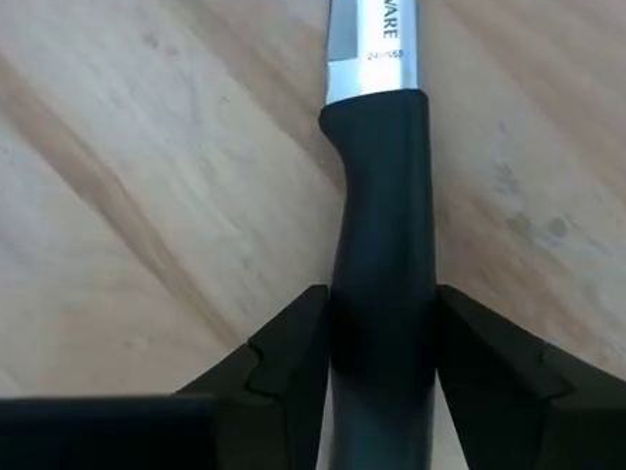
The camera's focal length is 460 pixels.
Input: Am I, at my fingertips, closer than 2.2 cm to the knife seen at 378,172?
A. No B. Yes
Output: A.
